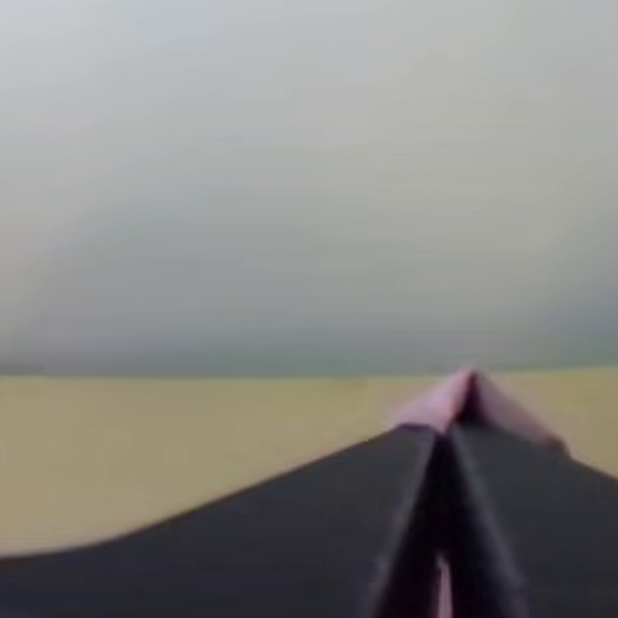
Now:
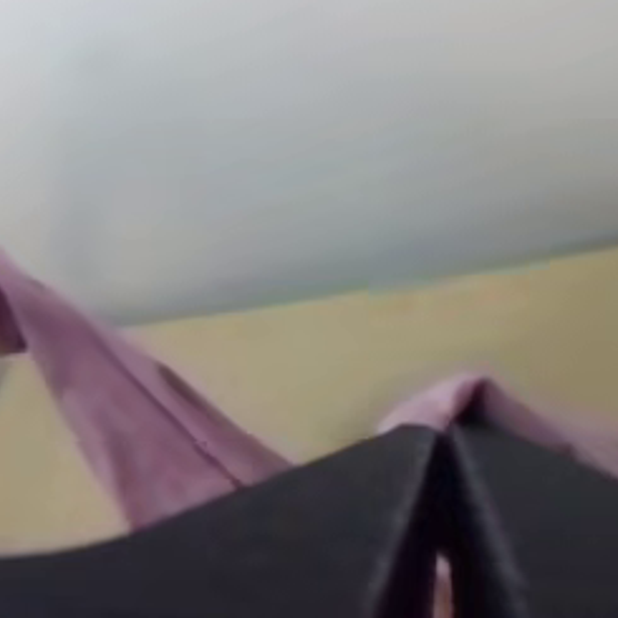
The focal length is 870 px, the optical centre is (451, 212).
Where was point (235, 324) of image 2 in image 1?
[165, 391]
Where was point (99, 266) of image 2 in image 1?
[29, 310]
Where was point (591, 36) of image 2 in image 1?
[573, 175]
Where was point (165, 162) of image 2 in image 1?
[134, 218]
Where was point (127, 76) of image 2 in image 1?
[125, 125]
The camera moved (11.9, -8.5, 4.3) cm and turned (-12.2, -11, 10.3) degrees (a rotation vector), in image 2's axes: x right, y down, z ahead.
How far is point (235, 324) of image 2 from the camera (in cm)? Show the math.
In image 1: (165, 391)
Lens distortion: too large to triangulate
Estimated depth ~ 88.2 cm
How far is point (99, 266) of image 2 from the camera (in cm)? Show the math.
In image 1: (29, 310)
Lens distortion: too large to triangulate
Estimated depth ~ 96.1 cm
